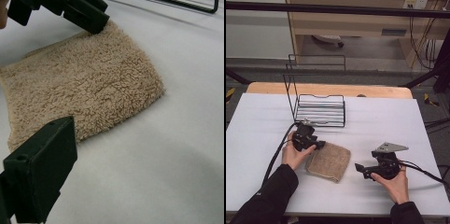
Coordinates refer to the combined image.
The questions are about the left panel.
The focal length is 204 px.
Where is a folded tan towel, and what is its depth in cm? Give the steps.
Pixel: (78, 86)
Opposite edges: (9, 115), (148, 59)
Span in pixels = √((148 − 9)² + (115 − 59)²) = 150 px
Physical span ≈ 12.8 cm
Distance = focal length × physical span ÷ span in pixels = 204 × 12.8 ÷ 150 = 17.4 cm
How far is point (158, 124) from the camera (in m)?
0.157
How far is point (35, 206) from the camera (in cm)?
6.5
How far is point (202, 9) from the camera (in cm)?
22.8
